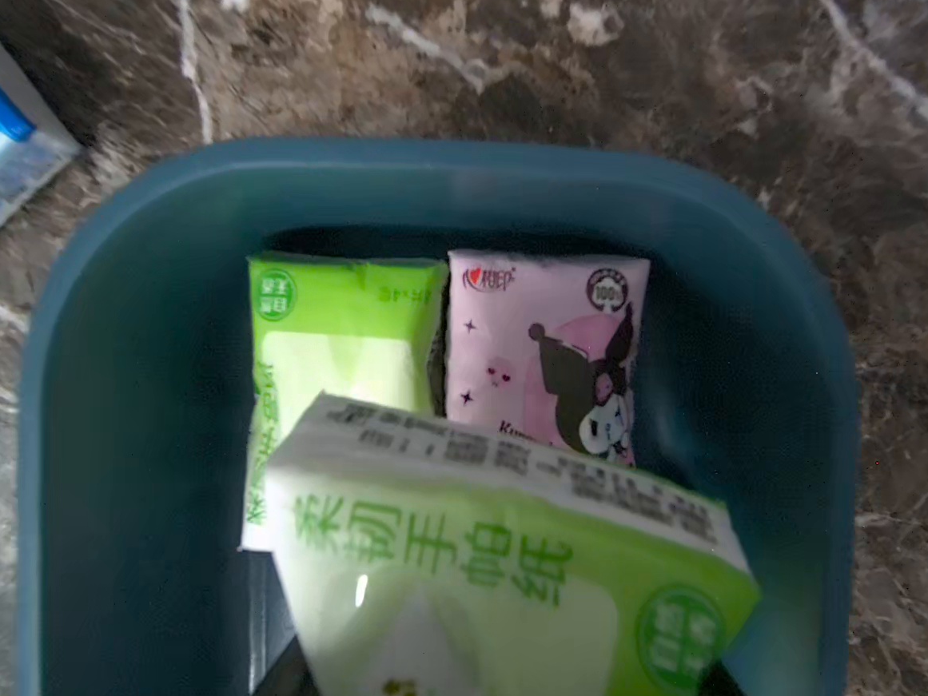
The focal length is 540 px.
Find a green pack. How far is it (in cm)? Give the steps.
Position in the image: (521, 592)
Endpoints: (283, 586), (756, 586)
Span in the image = 756 - 283 = 473 px
True span ≈ 6.3 cm
Distance = focal length * true span / span in the image = 540 * 6.3 / 473 = 7.2 cm
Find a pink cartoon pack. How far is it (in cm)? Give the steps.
Position in the image: (542, 316)
Endpoints: (448, 347), (634, 361)
Span in the image = sqrt((634 - 448)^2 + (361 - 347)^2) = 187 px
True span ≈ 4.8 cm
Distance = focal length * true span / span in the image = 540 * 4.8 / 187 = 13.9 cm
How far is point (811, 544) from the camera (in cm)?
11.1
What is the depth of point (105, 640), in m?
0.122
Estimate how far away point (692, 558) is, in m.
0.069
